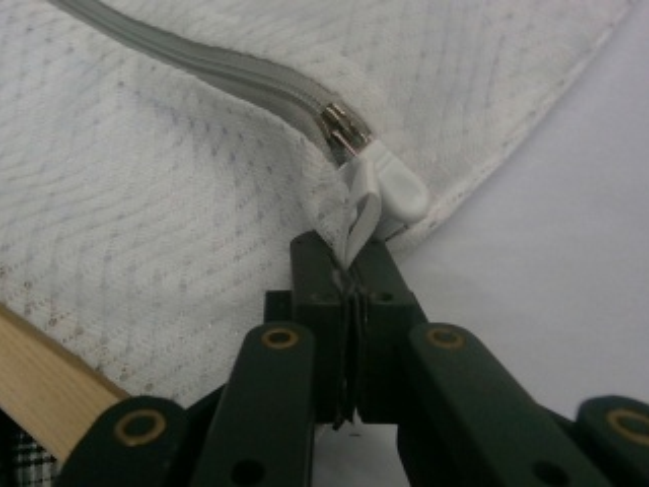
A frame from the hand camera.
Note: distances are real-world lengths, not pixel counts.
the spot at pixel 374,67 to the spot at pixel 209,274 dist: 8.8 cm.
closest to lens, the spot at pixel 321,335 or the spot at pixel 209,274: The spot at pixel 321,335.
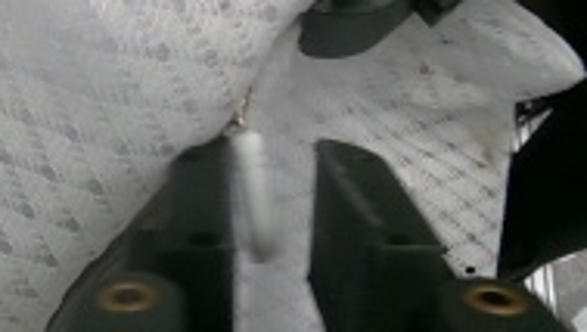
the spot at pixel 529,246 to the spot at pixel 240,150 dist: 29.5 cm.
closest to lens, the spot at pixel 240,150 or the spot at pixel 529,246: The spot at pixel 240,150.
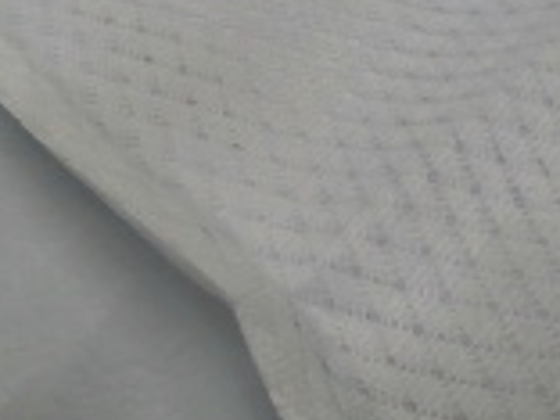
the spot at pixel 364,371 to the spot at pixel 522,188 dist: 4.4 cm.
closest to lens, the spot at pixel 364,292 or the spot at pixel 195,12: The spot at pixel 364,292.
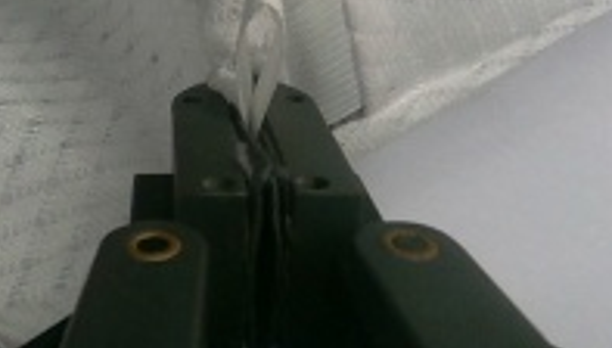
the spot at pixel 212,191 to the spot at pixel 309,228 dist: 1.2 cm.
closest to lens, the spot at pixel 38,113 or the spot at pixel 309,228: The spot at pixel 309,228.
